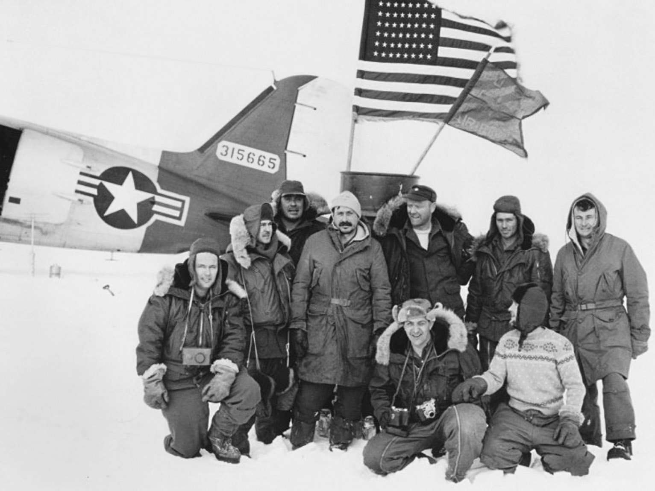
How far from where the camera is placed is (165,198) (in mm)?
8272

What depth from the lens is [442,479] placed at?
3.44 metres

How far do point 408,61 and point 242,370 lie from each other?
314 centimetres

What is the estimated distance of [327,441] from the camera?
4.16 metres

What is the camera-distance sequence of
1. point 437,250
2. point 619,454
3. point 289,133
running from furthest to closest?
1. point 289,133
2. point 437,250
3. point 619,454

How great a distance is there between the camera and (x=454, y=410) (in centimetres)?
349

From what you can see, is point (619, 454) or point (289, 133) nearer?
point (619, 454)

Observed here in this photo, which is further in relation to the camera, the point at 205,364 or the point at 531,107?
the point at 531,107

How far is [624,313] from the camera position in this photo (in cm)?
382

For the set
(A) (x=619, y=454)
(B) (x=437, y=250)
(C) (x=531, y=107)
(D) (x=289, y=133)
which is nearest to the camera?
(A) (x=619, y=454)

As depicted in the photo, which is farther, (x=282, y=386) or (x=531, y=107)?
(x=531, y=107)

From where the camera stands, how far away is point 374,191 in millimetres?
4646

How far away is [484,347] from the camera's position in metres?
4.26

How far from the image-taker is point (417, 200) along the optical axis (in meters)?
4.13

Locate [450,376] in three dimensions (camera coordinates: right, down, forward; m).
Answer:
(0.70, 0.75, 3.61)

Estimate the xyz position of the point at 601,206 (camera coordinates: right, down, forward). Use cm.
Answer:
(166, -24, 381)

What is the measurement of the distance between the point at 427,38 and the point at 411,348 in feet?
9.96

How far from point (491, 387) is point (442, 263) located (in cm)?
96

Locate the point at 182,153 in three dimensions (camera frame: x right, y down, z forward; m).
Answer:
(-1.97, -1.26, 8.62)

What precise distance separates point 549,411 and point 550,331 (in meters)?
0.44

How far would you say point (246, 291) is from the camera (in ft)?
13.1

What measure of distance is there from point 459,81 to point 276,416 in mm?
3213

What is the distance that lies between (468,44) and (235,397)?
3543mm
